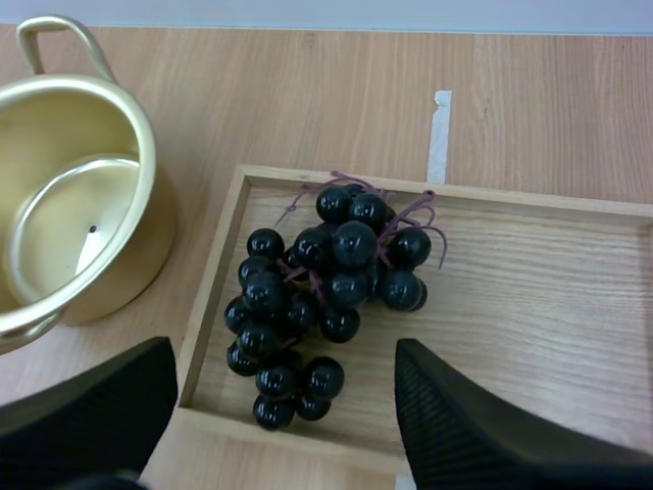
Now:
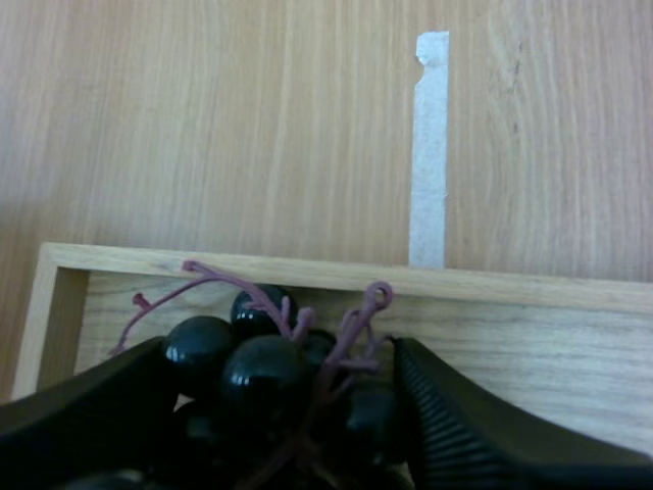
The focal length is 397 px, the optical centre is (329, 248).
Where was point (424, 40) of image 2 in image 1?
[439, 93]
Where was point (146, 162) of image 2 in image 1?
[282, 139]
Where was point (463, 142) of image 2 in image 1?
[456, 142]
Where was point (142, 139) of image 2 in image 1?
[280, 128]
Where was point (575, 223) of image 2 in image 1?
[512, 182]
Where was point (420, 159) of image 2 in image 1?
[434, 148]
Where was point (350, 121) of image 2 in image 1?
[398, 128]
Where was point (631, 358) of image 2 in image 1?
[534, 239]
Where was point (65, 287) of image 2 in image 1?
[240, 189]
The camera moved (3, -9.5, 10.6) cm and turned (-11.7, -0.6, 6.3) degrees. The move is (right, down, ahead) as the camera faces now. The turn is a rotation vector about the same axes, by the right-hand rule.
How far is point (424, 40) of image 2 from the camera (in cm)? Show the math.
Same point in image 1: (439, 93)
Lens distortion: small
Without the rotation = (439, 93) rotated by (11.7, 0.6, -6.3) degrees = (432, -24)
Shift in y = -24 - 40 = -64 px
Pixels from centre = -24 - 248 = -272 px
Depth = (focal length * move down - pixels from centre * move ahead) / shift = (397 * (-9.5) - (-272) * 10.6) / (-64) = (-3771.5 - (-2883.2)) / (-64) = -888.3 / (-64) = 13.9 cm
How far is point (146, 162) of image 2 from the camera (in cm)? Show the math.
Same point in image 1: (282, 139)
Lens distortion: small
Without the rotation = (282, 139) rotated by (11.7, 0.6, -6.3) degrees = (265, 52)
Shift in x = 265 - 146 = 119 px
Pixels from centre = 265 - 329 = -64 px
Depth = (focal length * move right - pixels from centre * move ahead) / shift = (397 * 3 - (-64) * 10.6) / 119 = (1191 - (-678.4)) / 119 = 1869.4 / 119 = 15.7 cm
